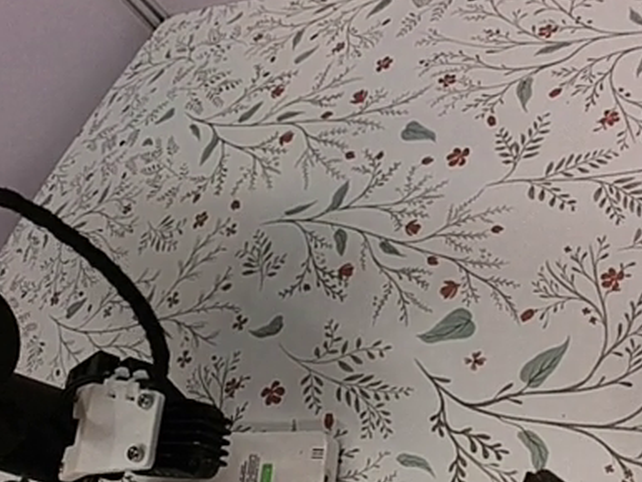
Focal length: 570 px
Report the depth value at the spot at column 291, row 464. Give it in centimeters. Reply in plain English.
The z-distance from the camera to the spot at column 291, row 464 is 30.5 cm.
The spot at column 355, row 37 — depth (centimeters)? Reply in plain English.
Seen from the camera, the spot at column 355, row 37 lies at a depth of 52.4 cm.
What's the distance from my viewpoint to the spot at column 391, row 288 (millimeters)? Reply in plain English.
Looking through the camera, the spot at column 391, row 288 is about 354 mm away.
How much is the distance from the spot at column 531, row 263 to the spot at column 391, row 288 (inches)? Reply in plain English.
The distance of the spot at column 531, row 263 from the spot at column 391, row 288 is about 3.5 in.
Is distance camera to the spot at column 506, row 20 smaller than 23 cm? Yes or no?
No.
